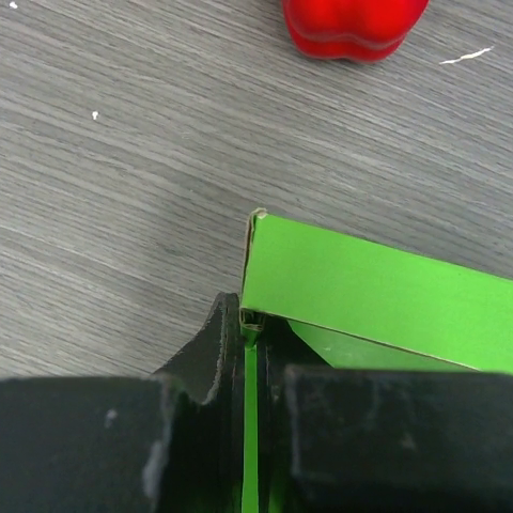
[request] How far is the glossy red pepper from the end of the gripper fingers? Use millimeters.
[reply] About 103 mm.
